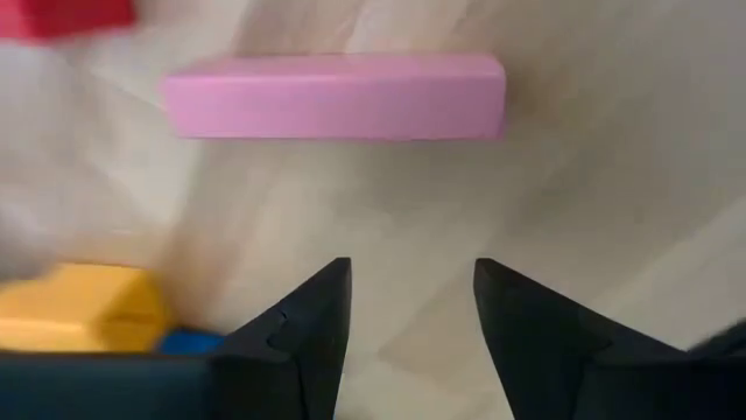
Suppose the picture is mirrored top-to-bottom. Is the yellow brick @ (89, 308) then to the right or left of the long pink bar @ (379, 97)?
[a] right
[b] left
[b]
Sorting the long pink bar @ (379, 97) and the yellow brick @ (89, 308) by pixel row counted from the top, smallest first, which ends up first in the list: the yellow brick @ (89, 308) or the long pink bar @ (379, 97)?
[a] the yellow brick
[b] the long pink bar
[b]
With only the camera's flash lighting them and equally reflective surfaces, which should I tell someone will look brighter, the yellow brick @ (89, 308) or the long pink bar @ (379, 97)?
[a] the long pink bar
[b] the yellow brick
[a]
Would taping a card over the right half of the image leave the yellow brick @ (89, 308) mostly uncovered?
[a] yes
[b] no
[a]
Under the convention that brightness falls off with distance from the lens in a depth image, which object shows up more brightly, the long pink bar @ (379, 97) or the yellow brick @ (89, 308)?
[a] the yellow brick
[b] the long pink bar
[b]
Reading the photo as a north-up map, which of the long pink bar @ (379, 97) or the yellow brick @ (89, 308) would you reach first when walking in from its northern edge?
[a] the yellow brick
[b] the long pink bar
[b]
